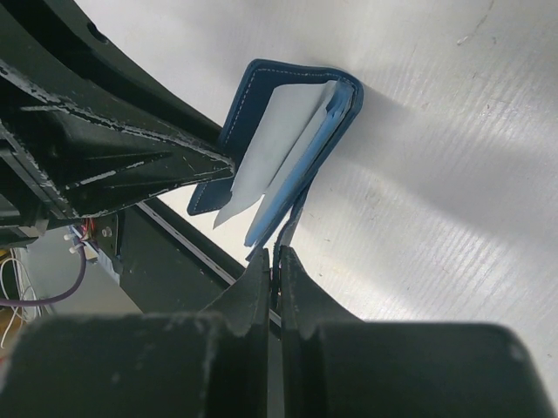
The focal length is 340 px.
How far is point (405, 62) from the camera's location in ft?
0.621

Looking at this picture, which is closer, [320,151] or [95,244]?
[320,151]

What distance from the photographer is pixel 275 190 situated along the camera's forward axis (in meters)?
0.188

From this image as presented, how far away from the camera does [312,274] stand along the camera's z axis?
0.257m

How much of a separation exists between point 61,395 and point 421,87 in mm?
205

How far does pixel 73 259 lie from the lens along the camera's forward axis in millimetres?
537

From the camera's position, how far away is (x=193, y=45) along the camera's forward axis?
278mm

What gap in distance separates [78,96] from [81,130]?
0.073 feet

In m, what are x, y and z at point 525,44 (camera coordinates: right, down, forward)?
(0.117, -0.079, 0.158)

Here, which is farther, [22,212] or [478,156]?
[478,156]

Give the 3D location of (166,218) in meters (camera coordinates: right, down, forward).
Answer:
(-0.119, 0.007, 0.357)

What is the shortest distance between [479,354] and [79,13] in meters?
0.162

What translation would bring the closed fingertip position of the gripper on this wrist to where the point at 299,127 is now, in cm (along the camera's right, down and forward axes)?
(1.2, -6.0, 2.0)

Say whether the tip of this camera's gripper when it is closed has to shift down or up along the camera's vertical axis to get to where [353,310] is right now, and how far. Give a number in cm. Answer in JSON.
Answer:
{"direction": "down", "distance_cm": 5.4}

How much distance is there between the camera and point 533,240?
0.172m

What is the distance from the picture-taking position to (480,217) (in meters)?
0.183

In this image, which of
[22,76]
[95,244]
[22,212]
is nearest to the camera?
[22,76]

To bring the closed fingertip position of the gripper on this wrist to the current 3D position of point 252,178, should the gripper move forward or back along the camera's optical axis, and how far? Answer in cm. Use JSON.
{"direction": "forward", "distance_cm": 3.1}

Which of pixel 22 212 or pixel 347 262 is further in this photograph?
pixel 347 262

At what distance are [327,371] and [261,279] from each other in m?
0.072

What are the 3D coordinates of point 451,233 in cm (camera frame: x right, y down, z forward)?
(10.0, 1.3, 19.4)

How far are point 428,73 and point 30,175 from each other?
0.197m

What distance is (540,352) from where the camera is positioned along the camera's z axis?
0.180 meters

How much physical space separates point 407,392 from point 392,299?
0.689 ft

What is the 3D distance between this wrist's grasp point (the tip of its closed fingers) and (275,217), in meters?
0.037

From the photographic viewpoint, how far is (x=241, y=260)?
29.7 cm

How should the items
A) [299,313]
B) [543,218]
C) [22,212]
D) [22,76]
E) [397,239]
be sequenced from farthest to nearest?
[397,239] → [543,218] → [22,212] → [22,76] → [299,313]
